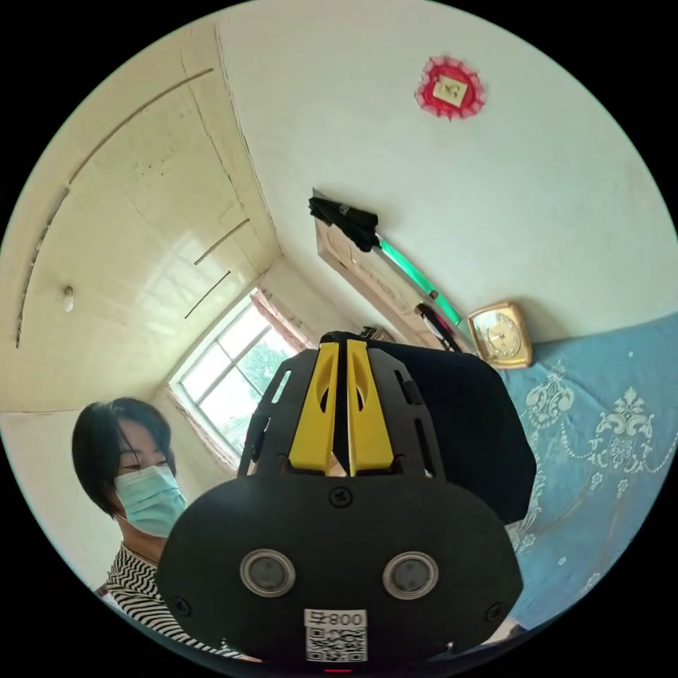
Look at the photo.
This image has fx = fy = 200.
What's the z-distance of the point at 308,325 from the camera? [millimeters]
~3693 millimeters
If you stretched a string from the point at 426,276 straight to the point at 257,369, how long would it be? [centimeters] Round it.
~365 centimeters
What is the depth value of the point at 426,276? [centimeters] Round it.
~132 centimeters
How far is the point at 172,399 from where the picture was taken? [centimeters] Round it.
~308 centimeters
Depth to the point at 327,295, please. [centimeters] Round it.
~368 centimeters
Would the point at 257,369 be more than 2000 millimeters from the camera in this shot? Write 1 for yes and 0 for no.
1
